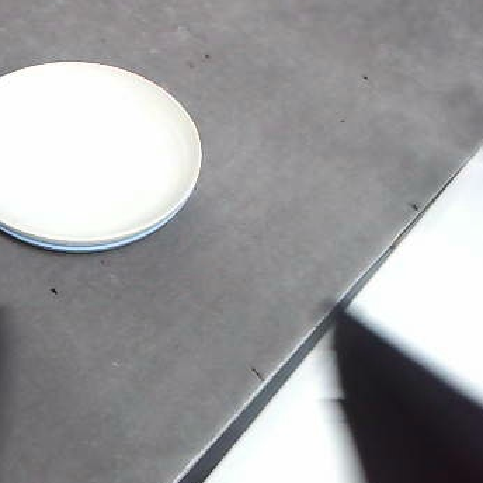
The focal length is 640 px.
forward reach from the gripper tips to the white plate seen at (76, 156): 0.411 metres
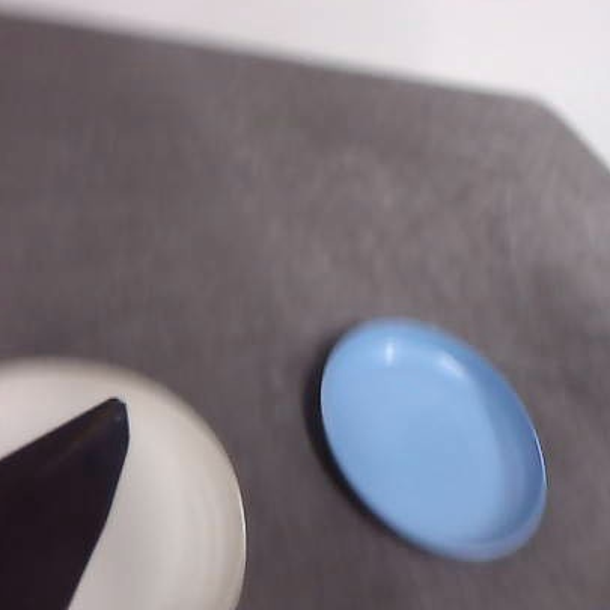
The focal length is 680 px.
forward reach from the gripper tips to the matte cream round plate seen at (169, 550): 0.201 metres
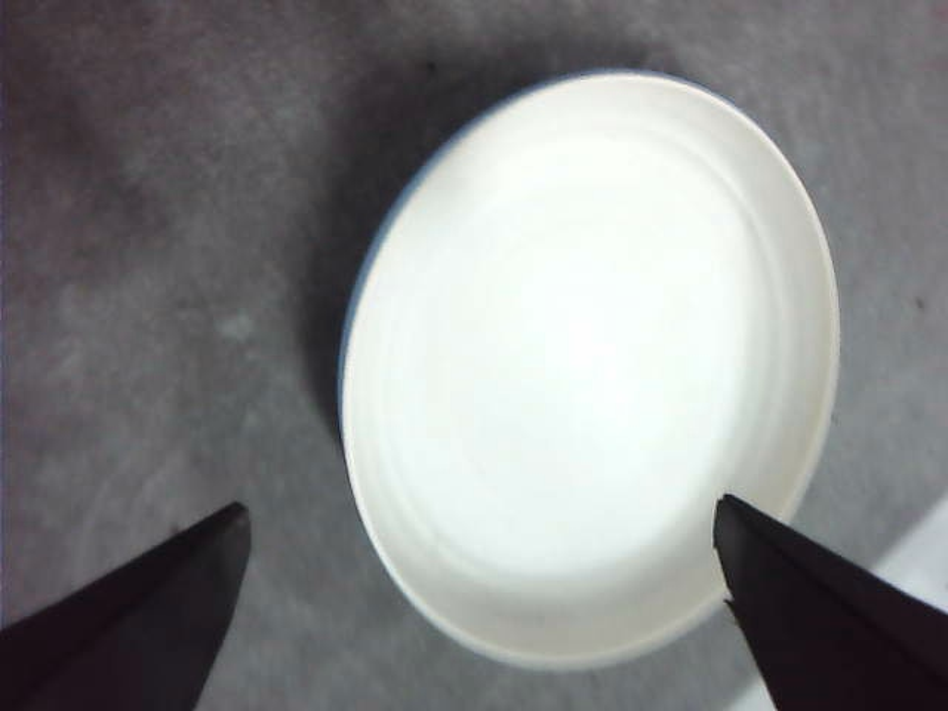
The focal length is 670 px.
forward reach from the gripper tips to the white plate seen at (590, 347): 0.136 metres
